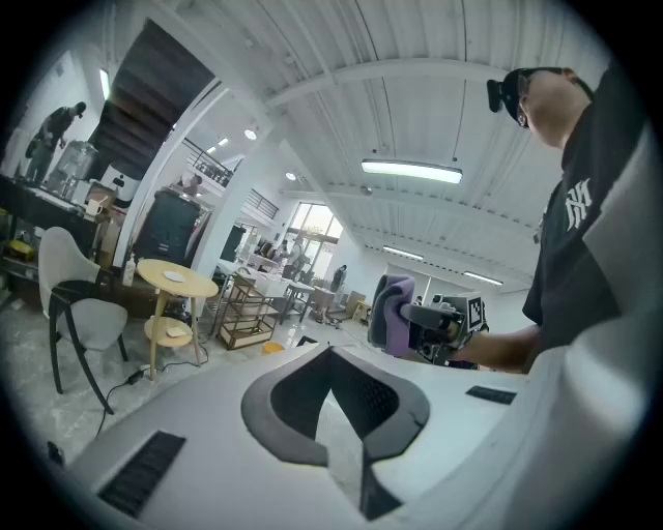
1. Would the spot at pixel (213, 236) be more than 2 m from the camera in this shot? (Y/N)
N
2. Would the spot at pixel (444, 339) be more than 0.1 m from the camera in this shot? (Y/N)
Y
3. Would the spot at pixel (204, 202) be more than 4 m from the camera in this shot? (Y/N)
Y
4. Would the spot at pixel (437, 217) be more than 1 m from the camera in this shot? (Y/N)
Y
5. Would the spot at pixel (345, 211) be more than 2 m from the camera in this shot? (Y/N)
Y
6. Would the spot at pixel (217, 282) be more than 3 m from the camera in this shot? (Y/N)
N
